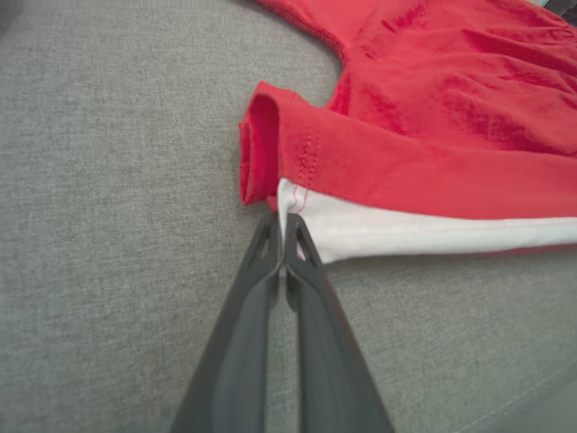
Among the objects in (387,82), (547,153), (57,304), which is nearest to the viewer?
(57,304)

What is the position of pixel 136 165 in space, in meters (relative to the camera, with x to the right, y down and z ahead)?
(-0.061, -0.021, 0.114)

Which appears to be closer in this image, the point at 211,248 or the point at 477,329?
the point at 211,248

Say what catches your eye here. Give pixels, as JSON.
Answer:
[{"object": "leg hem", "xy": [258, 151]}]

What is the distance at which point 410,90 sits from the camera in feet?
0.551

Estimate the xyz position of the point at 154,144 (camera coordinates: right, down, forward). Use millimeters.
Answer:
(-57, -31, 120)

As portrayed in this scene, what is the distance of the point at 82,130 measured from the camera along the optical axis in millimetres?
113

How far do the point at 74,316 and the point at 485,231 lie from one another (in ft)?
0.571

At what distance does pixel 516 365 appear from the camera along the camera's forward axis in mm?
145

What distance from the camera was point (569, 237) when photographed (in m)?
0.163

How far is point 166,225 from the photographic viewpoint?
10.9 cm

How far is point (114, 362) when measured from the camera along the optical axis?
3.54 inches

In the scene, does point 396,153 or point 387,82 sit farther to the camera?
point 387,82

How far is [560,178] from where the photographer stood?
0.590 ft

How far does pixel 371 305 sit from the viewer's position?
126 mm

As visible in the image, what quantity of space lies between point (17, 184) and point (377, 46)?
0.201 meters

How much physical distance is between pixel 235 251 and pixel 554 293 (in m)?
0.181

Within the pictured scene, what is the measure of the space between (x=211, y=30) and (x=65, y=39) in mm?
75
